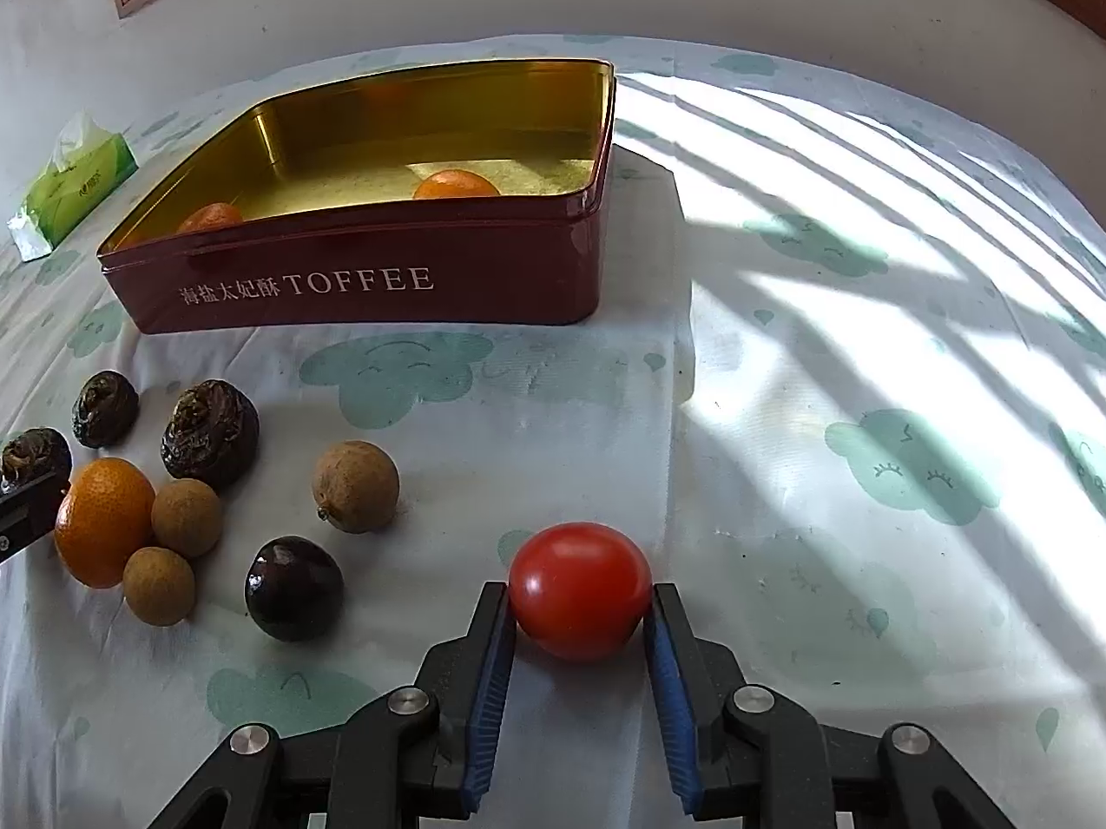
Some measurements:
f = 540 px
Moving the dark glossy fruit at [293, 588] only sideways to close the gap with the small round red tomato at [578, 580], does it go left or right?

right

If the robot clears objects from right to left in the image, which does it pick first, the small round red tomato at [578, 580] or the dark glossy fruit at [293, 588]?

the small round red tomato

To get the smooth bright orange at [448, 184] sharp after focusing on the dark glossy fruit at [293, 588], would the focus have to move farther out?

yes

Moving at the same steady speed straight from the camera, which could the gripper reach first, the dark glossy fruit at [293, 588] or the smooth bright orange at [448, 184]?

the dark glossy fruit

